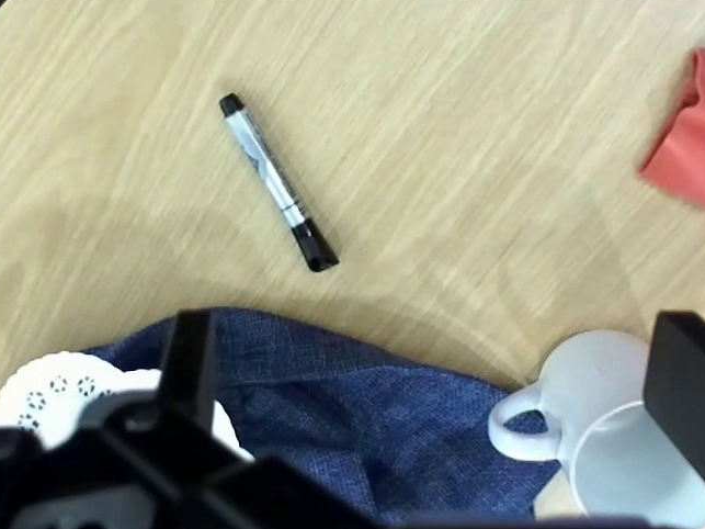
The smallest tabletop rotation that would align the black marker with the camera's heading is 33 deg.
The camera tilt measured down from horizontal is 74 deg.
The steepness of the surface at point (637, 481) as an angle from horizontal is 44 deg.
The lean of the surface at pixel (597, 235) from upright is 90 deg.
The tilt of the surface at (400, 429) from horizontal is 4 deg.
